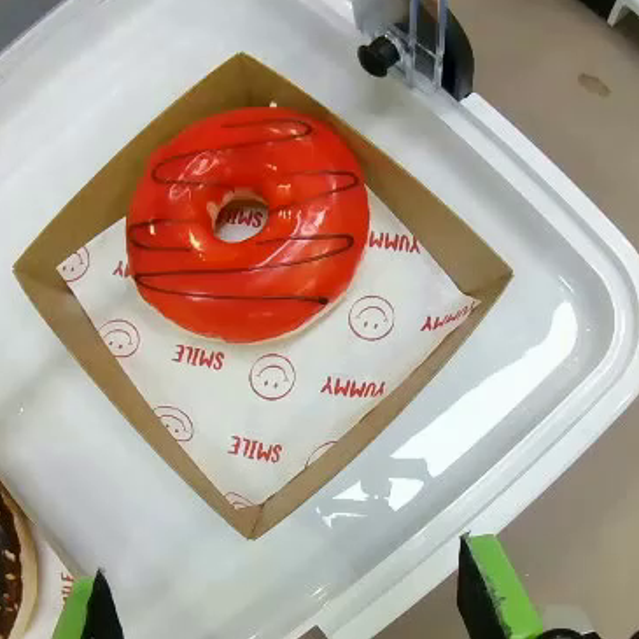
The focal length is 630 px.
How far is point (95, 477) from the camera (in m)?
0.249
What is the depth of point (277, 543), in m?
0.231
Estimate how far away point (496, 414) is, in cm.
22.2
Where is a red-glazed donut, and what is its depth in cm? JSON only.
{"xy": [252, 289], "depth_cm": 21.6}
